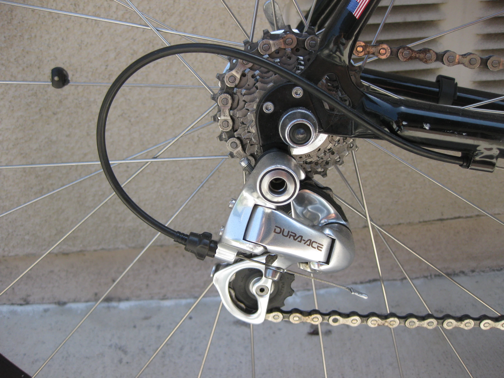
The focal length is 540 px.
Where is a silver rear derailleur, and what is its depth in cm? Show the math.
Pixel: (278, 235)
Edges: (233, 314), (310, 181)
Apparent size = sqrt((310 - 233)**2 + (314 - 181)**2) = 154 px
Actual size ~ 9.8 cm
Depth = focal length * actual size / apparent size = 540 * 9.8 / 154 = 34.4 cm
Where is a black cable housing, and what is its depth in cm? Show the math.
Pixel: (247, 58)
Edges: (99, 121), (459, 157)
Apparent size = sqrt((459 - 99)**2 + (157 - 121)**2) = 362 px
Actual size ~ 21.7 cm
Depth = focal length * actual size / apparent size = 540 * 21.7 / 362 = 32.4 cm
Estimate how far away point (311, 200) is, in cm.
36.2
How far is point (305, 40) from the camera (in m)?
0.351
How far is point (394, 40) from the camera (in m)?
0.492
